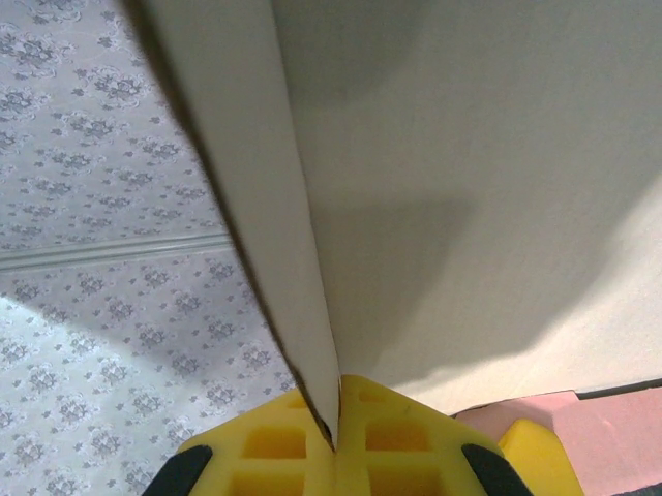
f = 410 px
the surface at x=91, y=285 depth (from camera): 792 millimetres.
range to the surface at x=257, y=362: 714 millimetres.
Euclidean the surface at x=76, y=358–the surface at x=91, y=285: 140 millimetres.
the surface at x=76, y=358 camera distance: 737 millimetres.
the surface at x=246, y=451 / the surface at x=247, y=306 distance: 710 millimetres.
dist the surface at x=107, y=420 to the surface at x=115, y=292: 232 millimetres.
